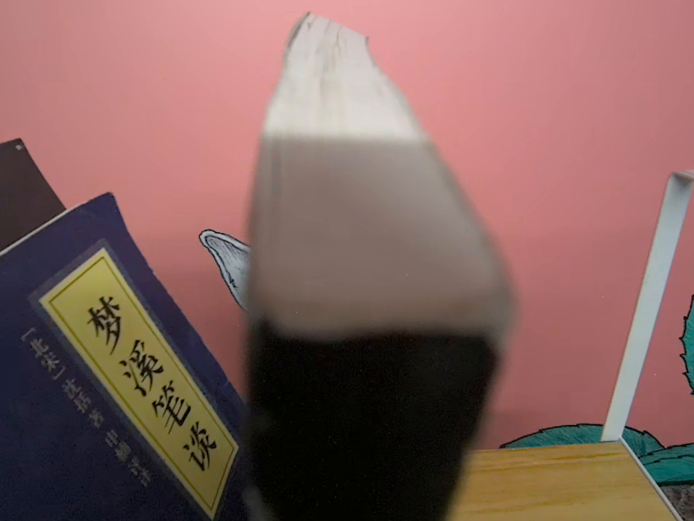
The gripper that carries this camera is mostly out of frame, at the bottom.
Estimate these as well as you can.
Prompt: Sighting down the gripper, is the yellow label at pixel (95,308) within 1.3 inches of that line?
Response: nope

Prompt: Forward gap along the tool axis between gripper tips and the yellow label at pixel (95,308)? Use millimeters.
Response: ~59 millimeters

